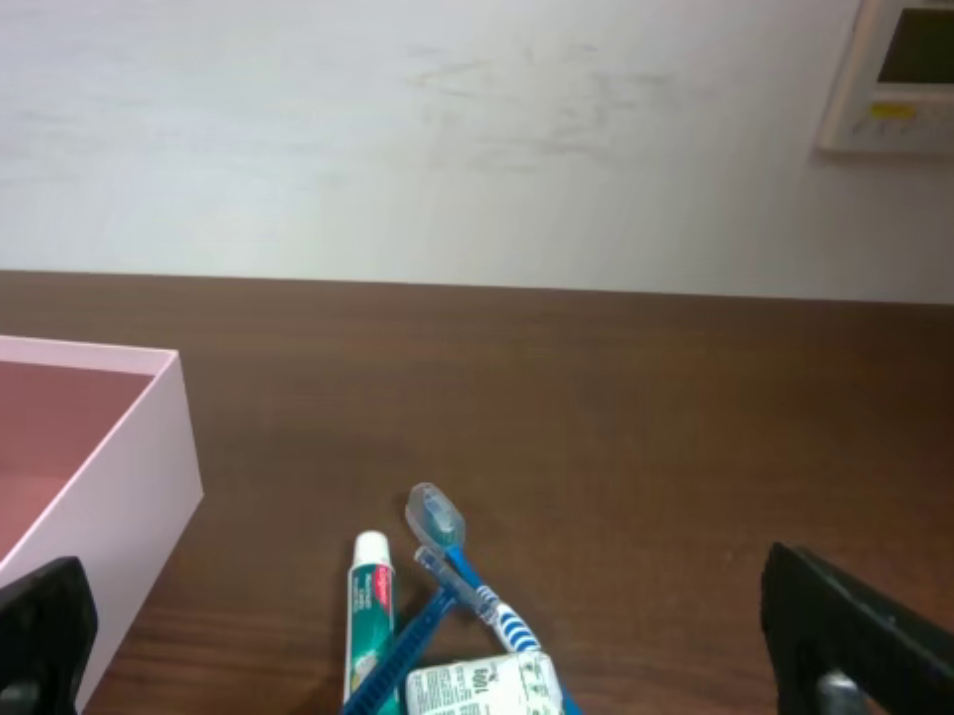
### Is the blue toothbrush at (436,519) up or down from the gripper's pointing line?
Down

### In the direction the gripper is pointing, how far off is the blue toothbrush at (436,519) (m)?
0.185 metres

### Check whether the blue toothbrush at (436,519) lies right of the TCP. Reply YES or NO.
YES

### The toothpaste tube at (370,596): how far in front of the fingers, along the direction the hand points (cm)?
13.5 centimetres

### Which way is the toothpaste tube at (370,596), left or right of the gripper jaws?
Left

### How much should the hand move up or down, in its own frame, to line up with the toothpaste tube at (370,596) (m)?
0.136 metres down

